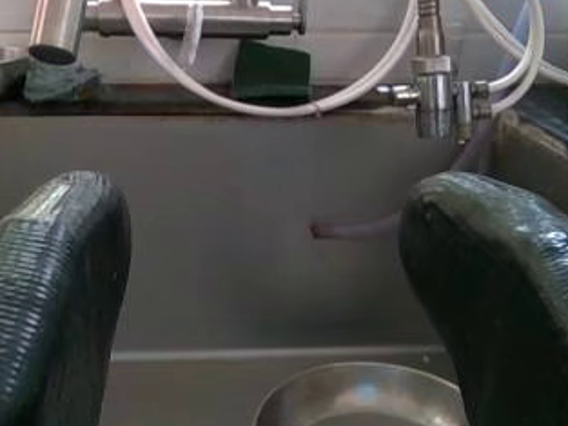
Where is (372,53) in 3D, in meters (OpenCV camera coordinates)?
(0.074, -0.136, 0.615)

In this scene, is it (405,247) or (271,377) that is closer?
(405,247)

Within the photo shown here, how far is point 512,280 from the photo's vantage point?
76 millimetres

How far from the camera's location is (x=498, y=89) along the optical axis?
1.581ft

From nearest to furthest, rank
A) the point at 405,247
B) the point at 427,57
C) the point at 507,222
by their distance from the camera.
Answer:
the point at 507,222, the point at 405,247, the point at 427,57

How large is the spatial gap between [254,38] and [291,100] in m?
0.055

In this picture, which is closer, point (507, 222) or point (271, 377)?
point (507, 222)

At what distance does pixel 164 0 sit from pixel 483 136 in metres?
0.267

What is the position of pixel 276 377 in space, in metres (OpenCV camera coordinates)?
(-0.007, 0.133, 0.605)

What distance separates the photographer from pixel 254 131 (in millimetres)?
563

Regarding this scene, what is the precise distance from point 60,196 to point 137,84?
511 millimetres

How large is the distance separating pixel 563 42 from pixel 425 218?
0.573 m

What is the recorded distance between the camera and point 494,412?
8.3 cm

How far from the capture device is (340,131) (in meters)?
0.573

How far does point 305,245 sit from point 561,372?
0.537m

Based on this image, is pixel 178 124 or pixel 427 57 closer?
pixel 427 57

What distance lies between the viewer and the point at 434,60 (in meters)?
0.454

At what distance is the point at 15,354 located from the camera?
6.0 centimetres

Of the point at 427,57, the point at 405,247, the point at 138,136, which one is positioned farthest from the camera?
the point at 138,136

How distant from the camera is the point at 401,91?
454 millimetres

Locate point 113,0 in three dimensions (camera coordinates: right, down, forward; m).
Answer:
(-0.128, -0.159, 0.526)

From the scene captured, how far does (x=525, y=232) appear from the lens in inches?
3.11

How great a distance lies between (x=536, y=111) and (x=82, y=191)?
1.698 ft
